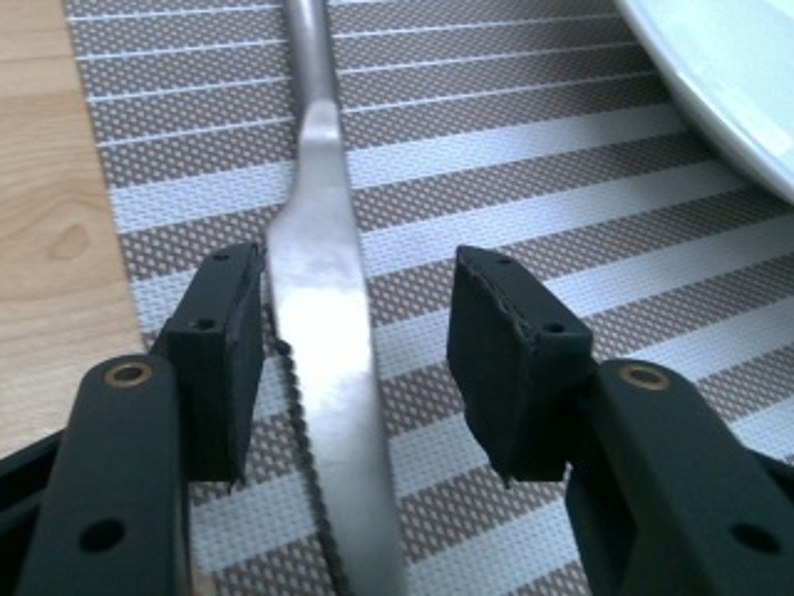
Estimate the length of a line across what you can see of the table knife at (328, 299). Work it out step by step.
Real size ~ 2.0 cm
Endpoints: (275, 307), (366, 295)
Size in the image = sqrt((366 - 275)**2 + (307 - 295)**2) = 92 px
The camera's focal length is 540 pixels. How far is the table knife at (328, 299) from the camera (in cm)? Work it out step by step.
Distance from the camera = focal length * real size / size in the image = 540 * 2.0 / 92 = 11.7 cm
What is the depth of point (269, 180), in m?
0.127
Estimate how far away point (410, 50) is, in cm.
15.3
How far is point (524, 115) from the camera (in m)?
0.153
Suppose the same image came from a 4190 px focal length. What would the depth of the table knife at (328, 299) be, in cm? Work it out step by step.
Distance from the camera = focal length * real size / size in the image = 4190 * 2.0 / 92 = 91.1 cm
